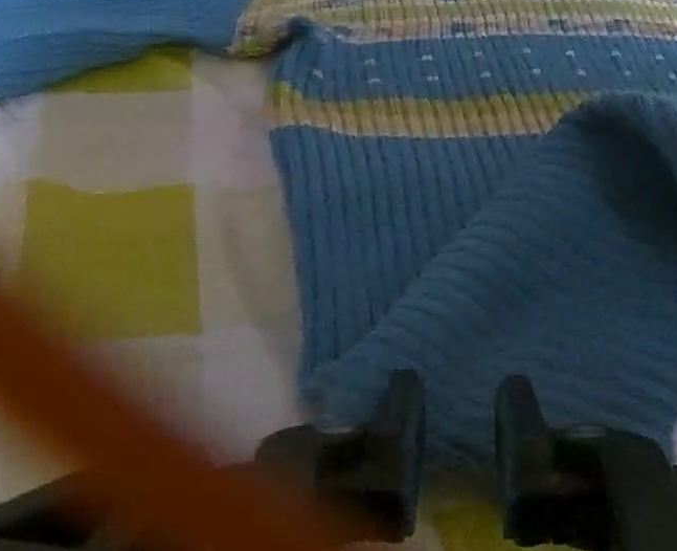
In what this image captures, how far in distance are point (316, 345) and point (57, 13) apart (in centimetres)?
17.6

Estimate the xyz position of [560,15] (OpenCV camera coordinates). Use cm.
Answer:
(9.8, -11.7, 32.8)

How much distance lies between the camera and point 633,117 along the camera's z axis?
0.666 ft

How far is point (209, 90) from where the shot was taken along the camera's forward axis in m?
0.283

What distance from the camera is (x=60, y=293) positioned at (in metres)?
0.219

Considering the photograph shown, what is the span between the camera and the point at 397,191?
250 mm

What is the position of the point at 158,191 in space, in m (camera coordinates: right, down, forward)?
(-0.059, -0.026, 0.248)

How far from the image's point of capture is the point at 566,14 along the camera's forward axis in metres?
0.328

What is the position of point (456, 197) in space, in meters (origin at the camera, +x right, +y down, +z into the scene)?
(0.038, -0.025, 0.249)

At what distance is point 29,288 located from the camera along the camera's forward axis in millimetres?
220

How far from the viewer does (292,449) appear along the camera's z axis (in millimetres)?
107

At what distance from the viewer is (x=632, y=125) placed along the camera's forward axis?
0.667 ft

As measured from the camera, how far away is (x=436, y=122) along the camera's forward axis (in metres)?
0.274

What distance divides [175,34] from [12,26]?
66 mm

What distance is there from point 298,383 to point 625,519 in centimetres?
13.5

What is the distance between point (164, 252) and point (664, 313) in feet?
0.474

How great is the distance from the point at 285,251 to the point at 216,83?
0.283ft

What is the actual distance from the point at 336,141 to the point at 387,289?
2.56 inches
